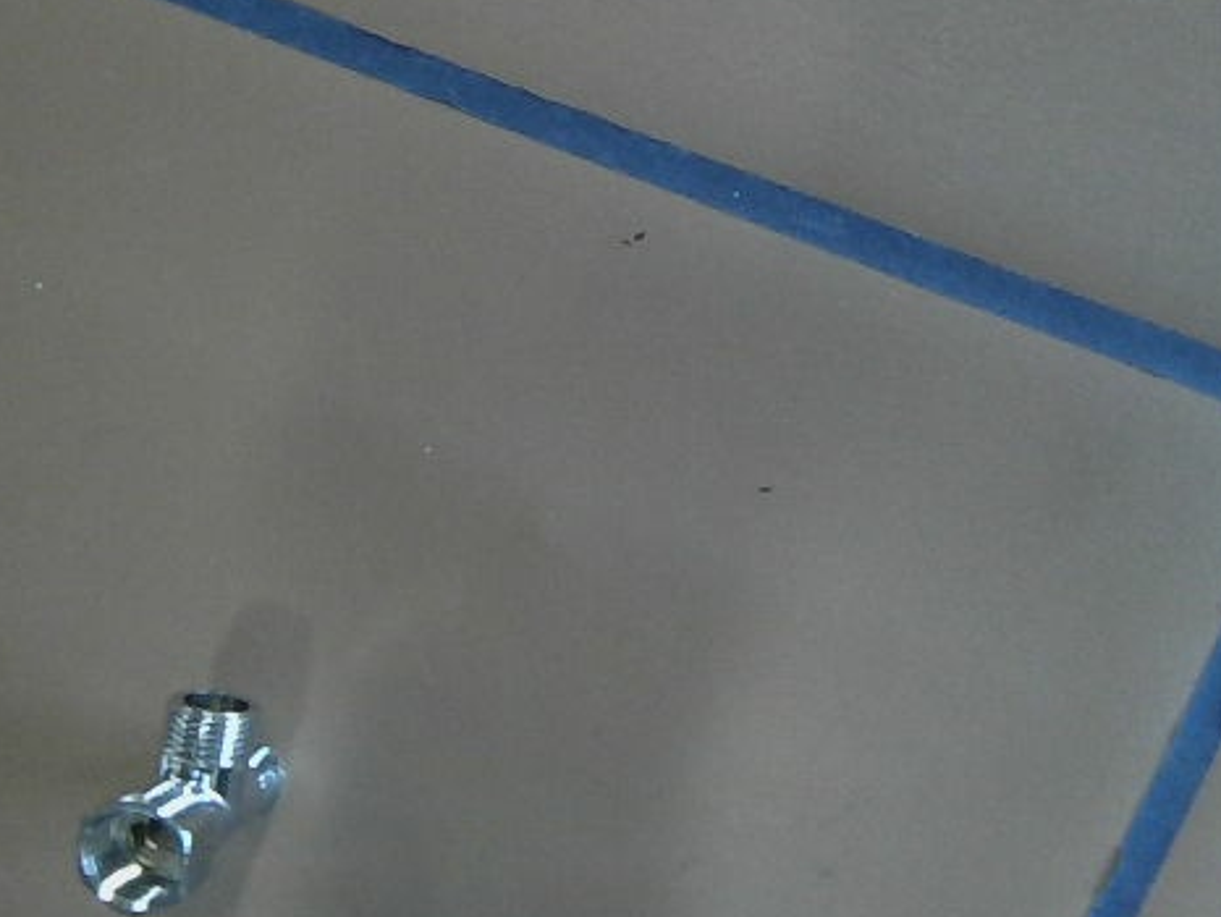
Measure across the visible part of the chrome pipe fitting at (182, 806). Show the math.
Actual span ≈ 4.8 cm
Edges: (106, 903), (254, 716)
Span in the image = √((254 − 106)² + (903 − 716)²) = 238 px
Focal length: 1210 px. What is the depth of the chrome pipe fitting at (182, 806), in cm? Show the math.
Depth = focal length × actual span ÷ span in the image = 1210 × 4.8 ÷ 238 = 24.4 cm
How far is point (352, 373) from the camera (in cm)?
29.0
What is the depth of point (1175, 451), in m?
0.27
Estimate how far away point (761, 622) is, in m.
0.28
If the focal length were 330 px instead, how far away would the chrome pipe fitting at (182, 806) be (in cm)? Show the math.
Depth = focal length × actual span ÷ span in the image = 330 × 4.8 ÷ 238 = 6.7 cm
